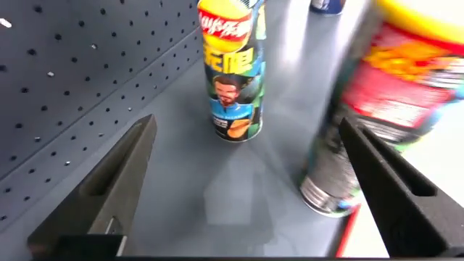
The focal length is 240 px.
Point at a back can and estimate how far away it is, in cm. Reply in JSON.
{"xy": [233, 72], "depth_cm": 20.9}
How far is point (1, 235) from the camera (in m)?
0.24
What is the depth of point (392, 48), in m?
0.11
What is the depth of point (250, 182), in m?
0.26
